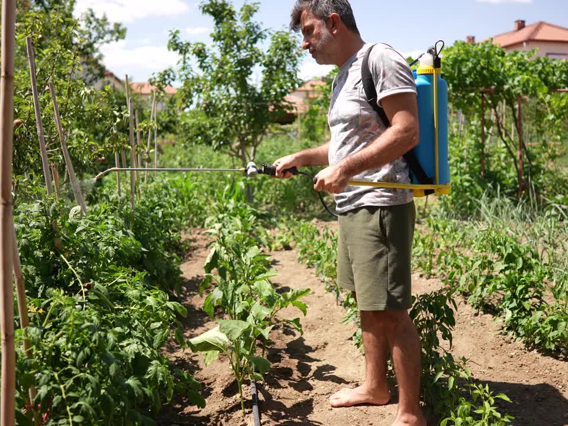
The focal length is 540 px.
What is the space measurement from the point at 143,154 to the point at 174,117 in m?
4.58

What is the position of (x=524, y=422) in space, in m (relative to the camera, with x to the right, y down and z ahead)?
(1.16, 1.01, 2.56)

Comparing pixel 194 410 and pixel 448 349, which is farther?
pixel 448 349

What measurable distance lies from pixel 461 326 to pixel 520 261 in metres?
0.66

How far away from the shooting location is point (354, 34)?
2397mm

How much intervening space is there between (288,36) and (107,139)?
4.34m

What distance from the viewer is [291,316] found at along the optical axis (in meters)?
4.23

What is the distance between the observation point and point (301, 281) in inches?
195

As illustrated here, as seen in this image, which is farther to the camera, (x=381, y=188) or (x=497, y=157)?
(x=497, y=157)

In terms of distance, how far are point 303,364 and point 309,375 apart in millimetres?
157

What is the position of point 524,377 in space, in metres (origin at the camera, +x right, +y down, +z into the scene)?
(1.38, 0.94, 3.03)

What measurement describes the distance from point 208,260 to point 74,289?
4.84 feet

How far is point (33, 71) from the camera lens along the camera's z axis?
2.68 meters

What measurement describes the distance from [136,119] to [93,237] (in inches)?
122

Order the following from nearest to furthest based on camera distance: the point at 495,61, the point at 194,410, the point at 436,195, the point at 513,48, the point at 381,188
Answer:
the point at 381,188 < the point at 194,410 < the point at 495,61 < the point at 436,195 < the point at 513,48

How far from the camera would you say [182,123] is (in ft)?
29.2

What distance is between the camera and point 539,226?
4.82 m

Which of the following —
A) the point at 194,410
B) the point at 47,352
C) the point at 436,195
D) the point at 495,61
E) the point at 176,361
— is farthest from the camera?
the point at 436,195

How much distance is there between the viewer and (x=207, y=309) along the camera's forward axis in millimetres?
2976

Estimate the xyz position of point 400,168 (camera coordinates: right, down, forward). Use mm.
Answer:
(502, -190, 2310)

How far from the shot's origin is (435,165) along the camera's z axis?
2.31 m

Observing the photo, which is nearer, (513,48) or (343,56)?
(343,56)

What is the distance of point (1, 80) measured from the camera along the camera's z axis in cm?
155
